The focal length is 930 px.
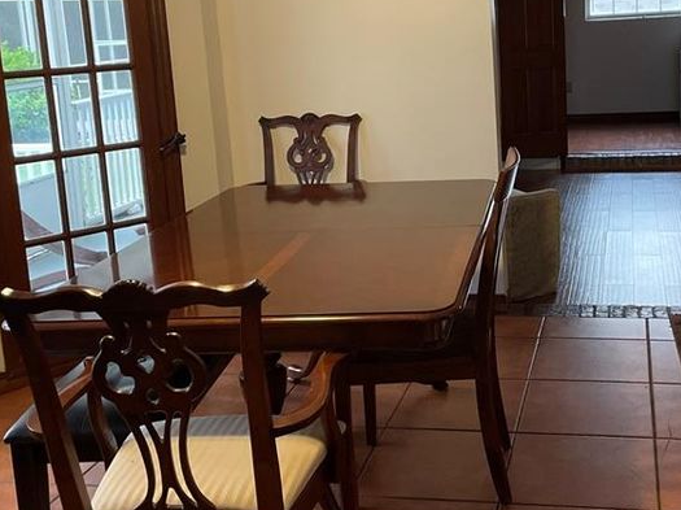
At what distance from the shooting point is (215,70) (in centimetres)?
418

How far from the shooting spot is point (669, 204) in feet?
20.0

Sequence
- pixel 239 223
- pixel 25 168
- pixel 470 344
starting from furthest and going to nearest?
1. pixel 25 168
2. pixel 239 223
3. pixel 470 344

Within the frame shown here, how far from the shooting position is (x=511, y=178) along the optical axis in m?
2.45

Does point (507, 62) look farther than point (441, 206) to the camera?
Yes

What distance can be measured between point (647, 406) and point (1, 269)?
244 cm

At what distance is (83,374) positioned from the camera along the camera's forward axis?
6.68 feet

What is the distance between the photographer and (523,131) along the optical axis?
755cm

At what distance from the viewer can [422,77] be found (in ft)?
13.2

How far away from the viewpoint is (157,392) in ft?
5.76

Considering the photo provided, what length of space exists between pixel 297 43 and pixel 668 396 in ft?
7.19

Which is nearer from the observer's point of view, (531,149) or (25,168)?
(25,168)

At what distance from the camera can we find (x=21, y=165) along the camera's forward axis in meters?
3.69

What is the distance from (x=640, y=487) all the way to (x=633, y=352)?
3.37 feet

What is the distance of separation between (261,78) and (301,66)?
0.20m

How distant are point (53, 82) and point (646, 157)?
520cm

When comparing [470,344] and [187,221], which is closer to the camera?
[470,344]

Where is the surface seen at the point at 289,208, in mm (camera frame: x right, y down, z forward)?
(-168, -160, 3173)

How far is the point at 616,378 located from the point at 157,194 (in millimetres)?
2044

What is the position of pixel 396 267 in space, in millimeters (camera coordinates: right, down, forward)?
(139, 31, 2299)

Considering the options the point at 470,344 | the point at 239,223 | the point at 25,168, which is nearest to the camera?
the point at 470,344

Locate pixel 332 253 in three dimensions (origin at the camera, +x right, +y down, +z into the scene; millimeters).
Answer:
(-19, -5, 2501)

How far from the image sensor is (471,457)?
9.35 feet
